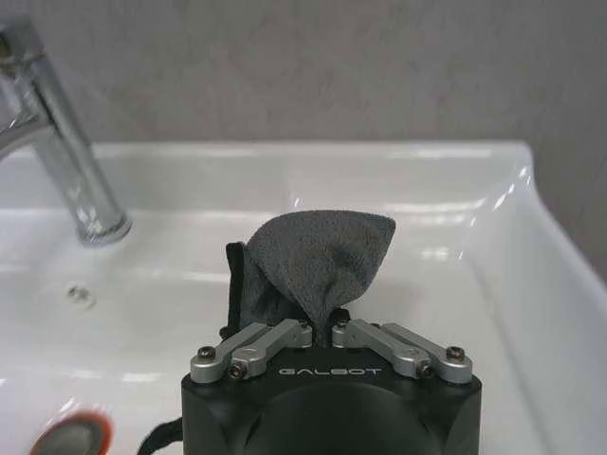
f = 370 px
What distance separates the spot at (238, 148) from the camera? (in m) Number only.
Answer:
0.351
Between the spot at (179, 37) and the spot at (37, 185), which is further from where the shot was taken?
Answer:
spot at (37, 185)
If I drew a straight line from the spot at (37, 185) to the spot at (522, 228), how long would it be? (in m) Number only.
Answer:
0.458
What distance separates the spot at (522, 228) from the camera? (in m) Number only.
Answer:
0.284
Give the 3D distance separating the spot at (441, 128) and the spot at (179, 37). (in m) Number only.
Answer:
0.244
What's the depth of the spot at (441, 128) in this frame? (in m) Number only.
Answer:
0.336
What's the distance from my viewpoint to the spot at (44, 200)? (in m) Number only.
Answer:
0.388
